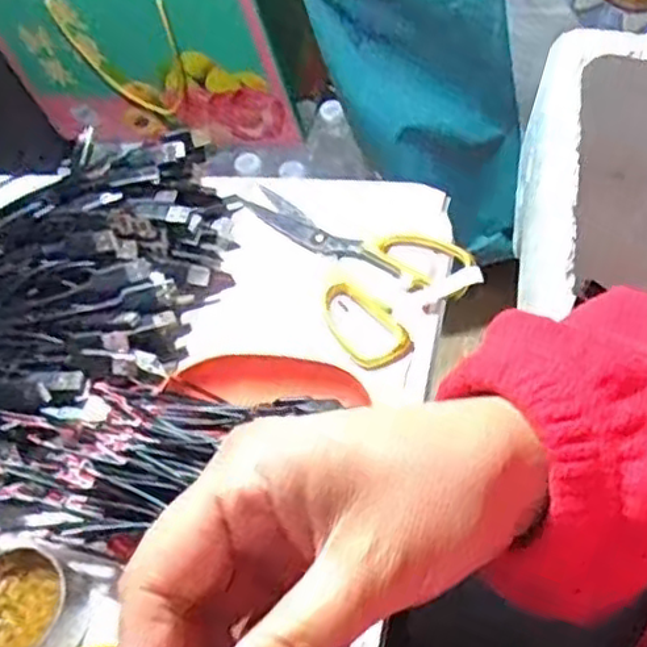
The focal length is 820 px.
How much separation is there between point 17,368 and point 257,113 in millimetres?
567

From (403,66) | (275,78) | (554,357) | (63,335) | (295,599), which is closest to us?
(295,599)

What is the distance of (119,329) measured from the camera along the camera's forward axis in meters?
0.525

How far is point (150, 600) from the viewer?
222 millimetres

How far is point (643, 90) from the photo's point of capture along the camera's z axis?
24.60 inches

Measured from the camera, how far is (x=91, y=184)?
1.898 feet

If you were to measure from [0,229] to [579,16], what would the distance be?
1.576 feet

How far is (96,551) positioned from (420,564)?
280 millimetres

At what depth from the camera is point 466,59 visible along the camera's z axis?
76.8cm

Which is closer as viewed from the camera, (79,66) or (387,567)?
(387,567)

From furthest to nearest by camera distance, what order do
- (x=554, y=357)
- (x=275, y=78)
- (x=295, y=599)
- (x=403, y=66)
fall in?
(x=275, y=78)
(x=403, y=66)
(x=554, y=357)
(x=295, y=599)

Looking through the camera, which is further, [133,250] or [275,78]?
[275,78]

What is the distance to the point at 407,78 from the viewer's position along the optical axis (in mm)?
806

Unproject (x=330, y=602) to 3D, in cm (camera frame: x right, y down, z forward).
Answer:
(0.3, 7.2, 21.3)

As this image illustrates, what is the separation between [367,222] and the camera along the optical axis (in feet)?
1.979

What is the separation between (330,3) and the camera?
0.749 m

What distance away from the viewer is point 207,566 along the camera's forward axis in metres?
0.228

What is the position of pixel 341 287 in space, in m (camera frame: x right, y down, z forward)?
(0.015, -0.023, 0.546)

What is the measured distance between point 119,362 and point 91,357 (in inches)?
0.60

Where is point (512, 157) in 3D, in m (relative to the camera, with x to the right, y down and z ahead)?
(0.204, -0.178, 0.866)

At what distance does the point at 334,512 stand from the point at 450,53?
631 millimetres

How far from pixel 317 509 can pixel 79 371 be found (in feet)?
1.043

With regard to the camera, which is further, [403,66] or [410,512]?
[403,66]
